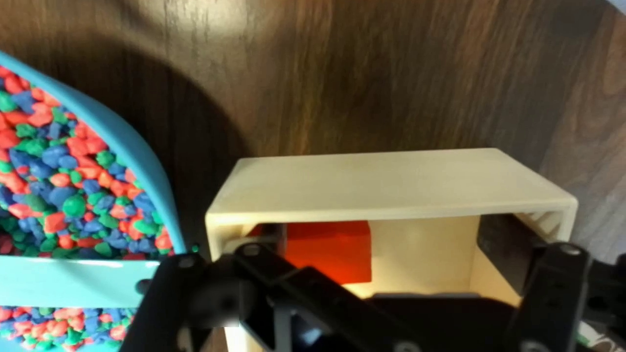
Query: How far back from the lens is the orange block at (337, 249)?
Result: 16.6 centimetres.
Query: Let me know the depth of the worktop at (343, 88).
Result: 17.0 centimetres.
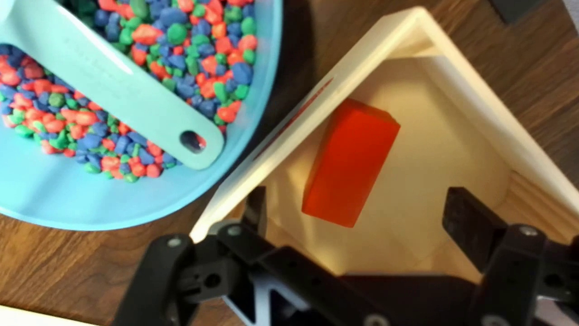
Query: How far back from the lens is the orange block at (350, 162)?
Result: 15.8 centimetres.
Query: Let me know the depth of the point at (339, 61).
Result: 17.4 centimetres.
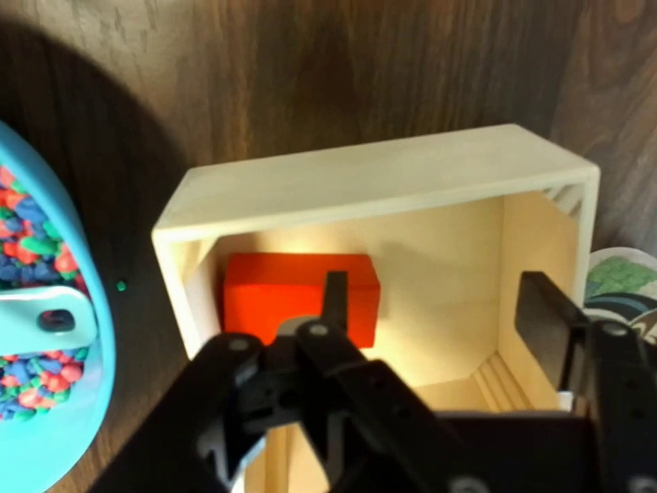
Query: How far back from the lens is the orange block at (283, 294)?
Result: 18.3 centimetres.
Query: Let me know the depth of the wooden box at (371, 181).
Result: 15.1 centimetres.
